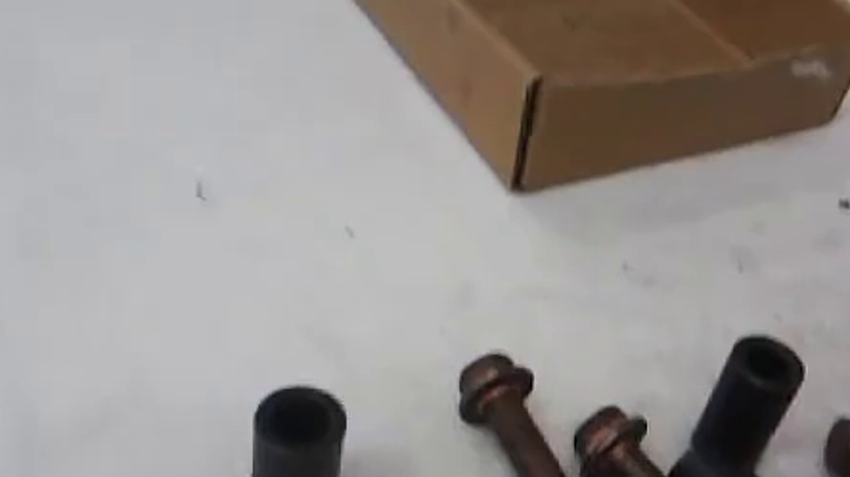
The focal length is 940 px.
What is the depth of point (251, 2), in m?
0.357
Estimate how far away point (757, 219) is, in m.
0.313
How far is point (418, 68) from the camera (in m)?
0.336
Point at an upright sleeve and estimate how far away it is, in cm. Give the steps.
Position in the image: (295, 458)
Endpoints: (252, 466), (338, 470)
Apparent size = sqrt((338 - 252)^2 + (470 - 466)^2) = 86 px
Physical size: about 1.6 cm
Depth = focal length * physical size / apparent size = 940 * 1.6 / 86 = 17.5 cm
